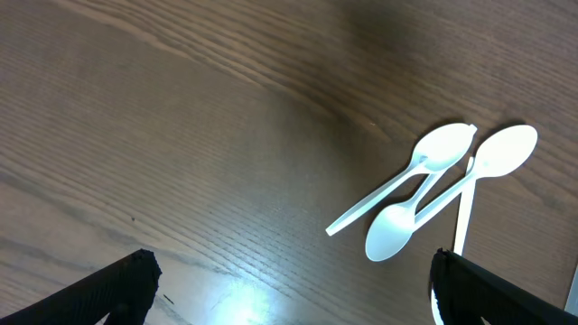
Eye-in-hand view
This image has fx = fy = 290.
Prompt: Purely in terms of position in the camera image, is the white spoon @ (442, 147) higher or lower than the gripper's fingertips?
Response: higher

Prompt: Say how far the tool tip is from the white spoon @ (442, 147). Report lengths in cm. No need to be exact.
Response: 25

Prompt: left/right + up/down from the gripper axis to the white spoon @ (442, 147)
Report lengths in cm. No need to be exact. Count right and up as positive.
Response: [15, -4]

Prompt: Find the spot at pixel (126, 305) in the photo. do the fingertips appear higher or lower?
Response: higher

